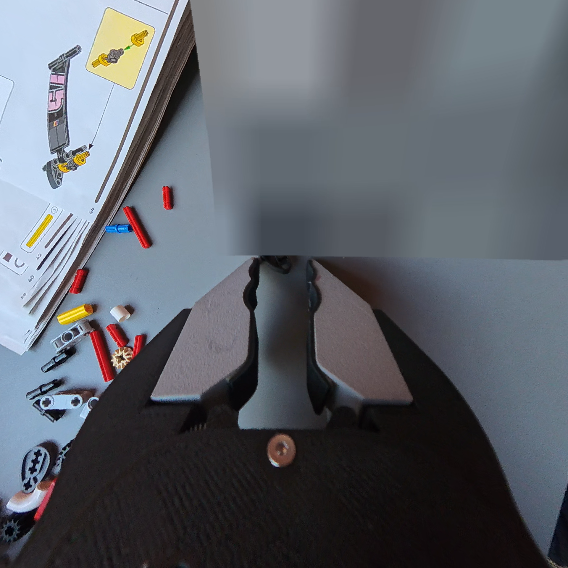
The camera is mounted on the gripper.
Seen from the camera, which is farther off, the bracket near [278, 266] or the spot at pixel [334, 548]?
bracket near [278, 266]
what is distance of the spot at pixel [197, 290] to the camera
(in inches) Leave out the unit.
6.0
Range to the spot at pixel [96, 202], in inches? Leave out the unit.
5.8
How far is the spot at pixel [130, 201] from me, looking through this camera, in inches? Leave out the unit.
6.3
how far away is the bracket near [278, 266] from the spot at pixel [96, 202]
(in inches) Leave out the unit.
4.7
